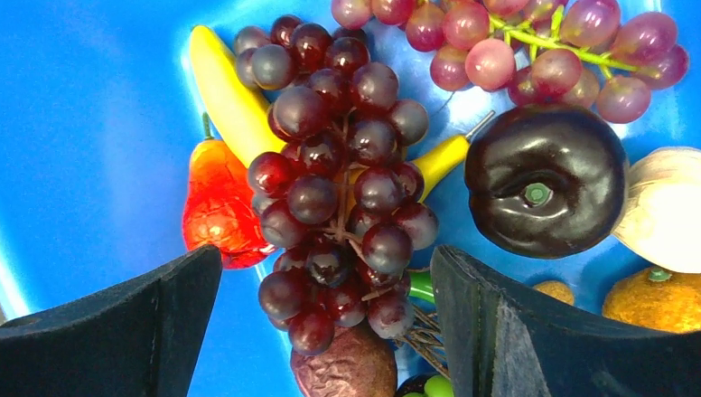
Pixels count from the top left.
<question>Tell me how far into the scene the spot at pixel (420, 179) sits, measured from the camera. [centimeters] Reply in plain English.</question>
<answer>Looking through the camera, the spot at pixel (420, 179) is about 17.2 centimeters away.</answer>
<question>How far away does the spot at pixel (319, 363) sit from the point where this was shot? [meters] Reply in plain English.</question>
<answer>The spot at pixel (319, 363) is at a depth of 0.203 meters.</answer>
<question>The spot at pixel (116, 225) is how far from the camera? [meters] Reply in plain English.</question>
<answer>The camera is separated from the spot at pixel (116, 225) by 0.193 meters.</answer>
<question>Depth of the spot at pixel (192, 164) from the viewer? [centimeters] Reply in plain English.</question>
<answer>Measured from the camera, the spot at pixel (192, 164) is 22.5 centimeters away.</answer>
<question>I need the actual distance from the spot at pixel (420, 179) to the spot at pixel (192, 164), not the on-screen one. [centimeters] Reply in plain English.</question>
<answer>Measured in 3D, the distance from the spot at pixel (420, 179) to the spot at pixel (192, 164) is 13.3 centimeters.</answer>
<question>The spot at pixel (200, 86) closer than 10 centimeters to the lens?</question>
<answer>no</answer>
